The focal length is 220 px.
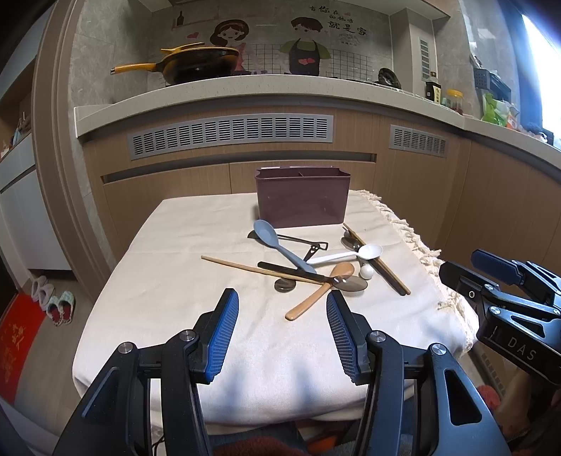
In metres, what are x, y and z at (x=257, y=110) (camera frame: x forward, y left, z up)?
(0.512, 0.060, 0.309)

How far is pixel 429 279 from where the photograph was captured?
287mm

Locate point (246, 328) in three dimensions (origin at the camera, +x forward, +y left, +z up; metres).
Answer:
(0.234, 0.040, -0.118)

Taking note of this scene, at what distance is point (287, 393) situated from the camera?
16.5cm

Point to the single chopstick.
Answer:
(252, 268)

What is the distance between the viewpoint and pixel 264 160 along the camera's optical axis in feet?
1.926

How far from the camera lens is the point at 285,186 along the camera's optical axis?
1.306ft

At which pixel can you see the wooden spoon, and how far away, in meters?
(318, 291), 0.284 meters

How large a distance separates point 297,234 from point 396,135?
481mm

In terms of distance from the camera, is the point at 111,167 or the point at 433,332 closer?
the point at 433,332

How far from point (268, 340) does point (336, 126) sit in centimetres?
55.8

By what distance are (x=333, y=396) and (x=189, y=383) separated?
6.92 inches

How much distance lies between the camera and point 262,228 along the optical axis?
1.294 feet

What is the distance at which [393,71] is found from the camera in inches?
36.06

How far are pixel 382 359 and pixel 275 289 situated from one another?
0.240 m

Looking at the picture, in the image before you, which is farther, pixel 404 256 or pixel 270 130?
pixel 270 130

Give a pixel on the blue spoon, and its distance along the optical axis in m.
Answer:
(274, 243), 0.382 m

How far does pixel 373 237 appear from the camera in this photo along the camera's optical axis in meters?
0.405

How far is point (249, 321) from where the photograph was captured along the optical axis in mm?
243

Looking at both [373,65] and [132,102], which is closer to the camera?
[132,102]
